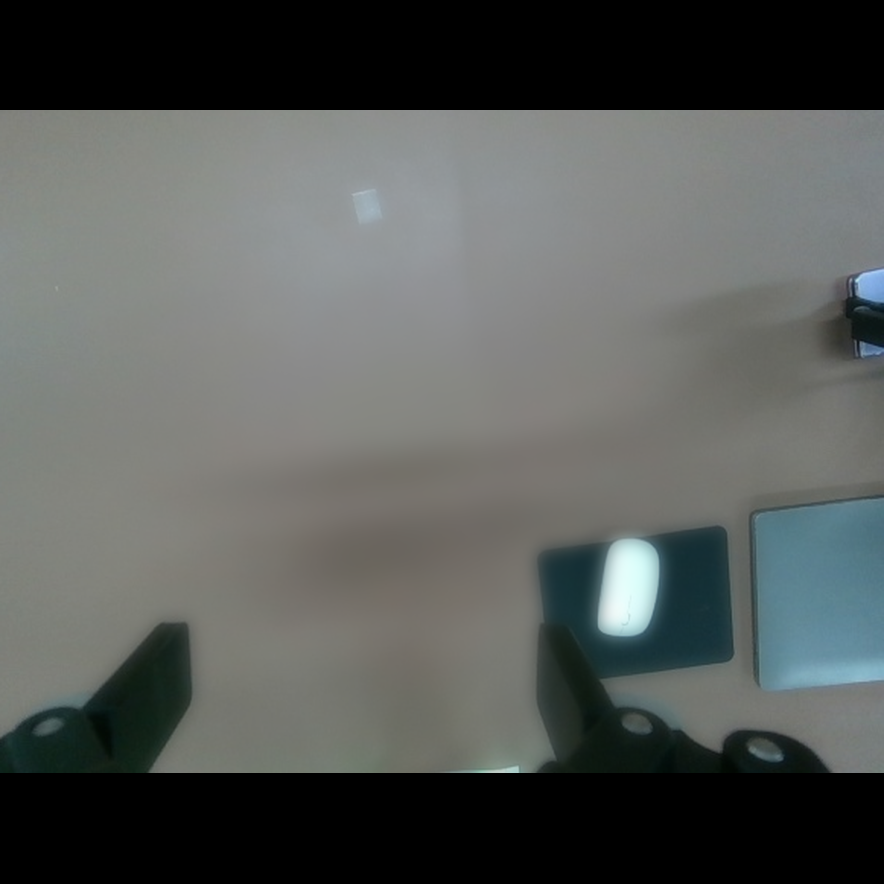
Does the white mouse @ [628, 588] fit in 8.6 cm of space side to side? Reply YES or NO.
YES
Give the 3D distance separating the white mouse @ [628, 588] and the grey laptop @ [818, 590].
21.2 cm
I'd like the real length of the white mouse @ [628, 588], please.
11.2 cm
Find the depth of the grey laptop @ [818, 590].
63.9 cm
